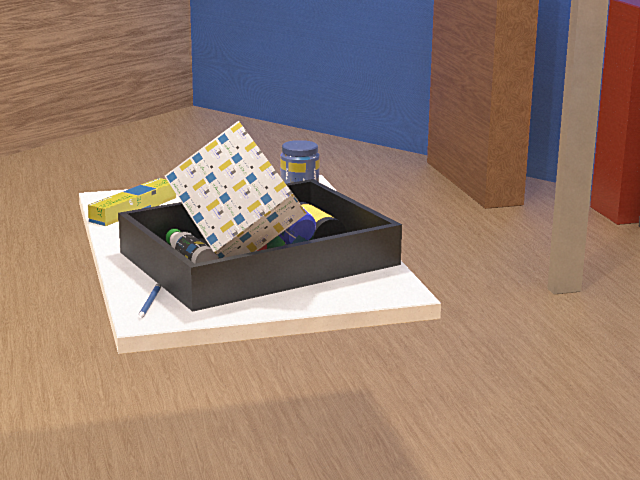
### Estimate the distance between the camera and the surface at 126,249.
2.05 meters.

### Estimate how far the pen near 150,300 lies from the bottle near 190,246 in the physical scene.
Best guess: 0.17 meters.

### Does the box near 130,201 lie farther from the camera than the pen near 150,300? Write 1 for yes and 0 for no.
1

